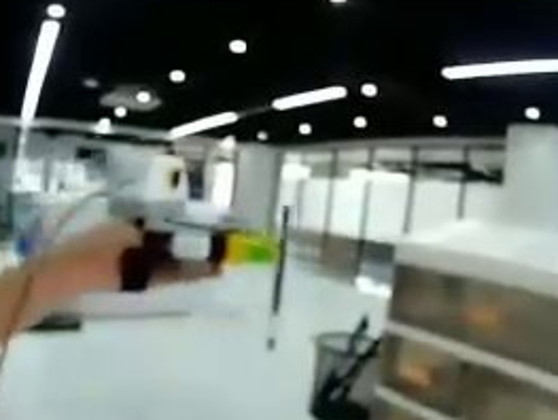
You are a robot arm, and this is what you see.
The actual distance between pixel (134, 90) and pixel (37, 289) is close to 5.22 meters.
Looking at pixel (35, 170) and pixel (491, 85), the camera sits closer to pixel (491, 85).
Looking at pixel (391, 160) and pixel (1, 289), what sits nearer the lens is pixel (1, 289).
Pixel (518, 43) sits 3.23 meters from the camera.
